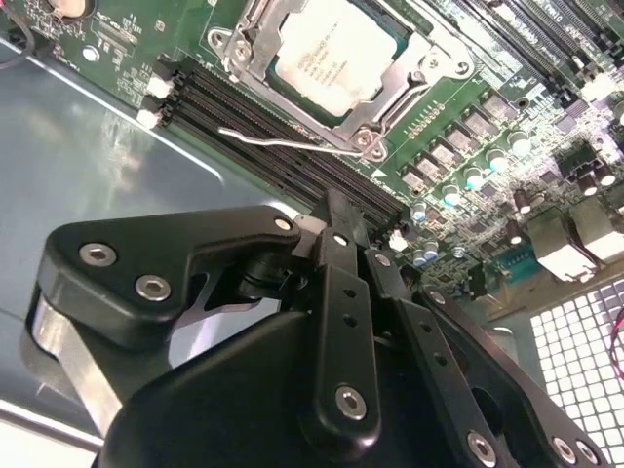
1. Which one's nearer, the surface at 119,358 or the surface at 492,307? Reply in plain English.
I'd say the surface at 119,358.
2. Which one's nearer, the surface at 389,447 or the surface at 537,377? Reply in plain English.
I'd say the surface at 389,447.
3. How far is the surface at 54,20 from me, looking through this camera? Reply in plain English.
0.185 m from the camera.
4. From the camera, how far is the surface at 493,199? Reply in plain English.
0.208 m from the camera.
